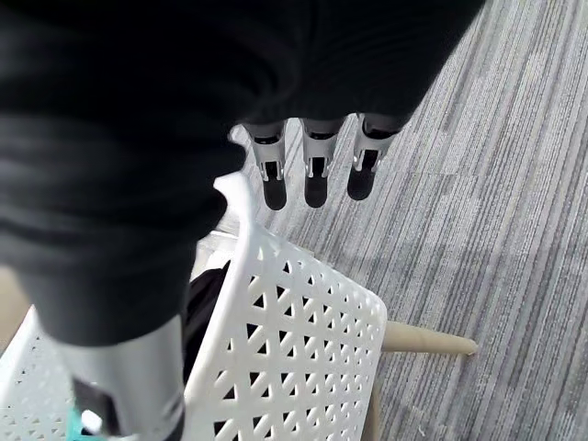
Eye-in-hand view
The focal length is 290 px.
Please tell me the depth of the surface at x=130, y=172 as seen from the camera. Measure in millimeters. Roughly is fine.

46 mm

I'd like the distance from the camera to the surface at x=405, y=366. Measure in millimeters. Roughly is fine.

472 mm

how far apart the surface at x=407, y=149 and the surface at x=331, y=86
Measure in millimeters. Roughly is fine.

610 mm

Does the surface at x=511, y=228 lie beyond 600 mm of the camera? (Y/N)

N

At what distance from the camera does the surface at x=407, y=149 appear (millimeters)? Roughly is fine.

610 mm

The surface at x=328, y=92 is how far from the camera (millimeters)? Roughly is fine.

76 mm

